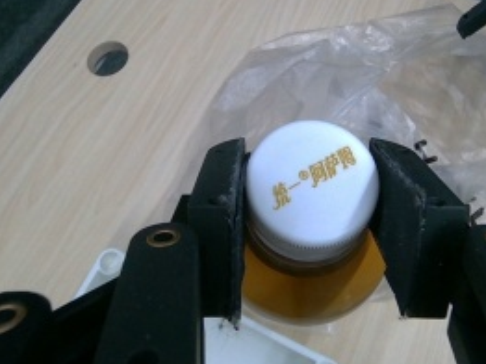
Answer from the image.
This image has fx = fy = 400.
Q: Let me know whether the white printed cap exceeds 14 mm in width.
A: Yes.
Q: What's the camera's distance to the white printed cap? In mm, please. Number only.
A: 92
